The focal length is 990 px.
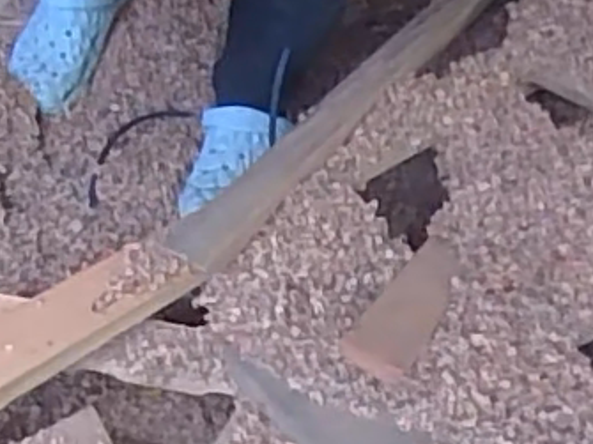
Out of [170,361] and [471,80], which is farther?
[471,80]

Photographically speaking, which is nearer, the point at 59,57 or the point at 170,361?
the point at 170,361

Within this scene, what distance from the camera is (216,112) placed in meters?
1.142

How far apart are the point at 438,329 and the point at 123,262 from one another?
0.858ft

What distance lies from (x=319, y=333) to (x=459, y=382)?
116mm

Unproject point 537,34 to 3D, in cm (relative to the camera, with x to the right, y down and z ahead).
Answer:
(27.6, -21.7, 114.5)

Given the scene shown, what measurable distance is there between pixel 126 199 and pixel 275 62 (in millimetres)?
251

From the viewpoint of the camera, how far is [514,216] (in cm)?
96.9

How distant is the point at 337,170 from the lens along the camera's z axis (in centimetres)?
94.5

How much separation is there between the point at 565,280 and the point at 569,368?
97 mm

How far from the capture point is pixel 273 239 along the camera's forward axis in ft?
2.849

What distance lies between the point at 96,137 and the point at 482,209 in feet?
1.659

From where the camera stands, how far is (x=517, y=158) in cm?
101.3

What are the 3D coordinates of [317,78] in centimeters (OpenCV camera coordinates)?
(2.7, -18.8, 128.8)

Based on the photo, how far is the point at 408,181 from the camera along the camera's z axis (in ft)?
4.032

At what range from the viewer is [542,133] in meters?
1.035

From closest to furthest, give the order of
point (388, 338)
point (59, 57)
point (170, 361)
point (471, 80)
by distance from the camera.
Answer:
point (388, 338) → point (170, 361) → point (471, 80) → point (59, 57)

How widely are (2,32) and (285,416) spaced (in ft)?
2.540

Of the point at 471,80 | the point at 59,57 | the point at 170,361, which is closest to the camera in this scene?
the point at 170,361

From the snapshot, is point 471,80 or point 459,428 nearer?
point 459,428

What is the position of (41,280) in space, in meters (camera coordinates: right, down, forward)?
(-0.267, 0.060, 1.032)

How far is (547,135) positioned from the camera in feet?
3.381

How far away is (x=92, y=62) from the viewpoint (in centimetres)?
126.5
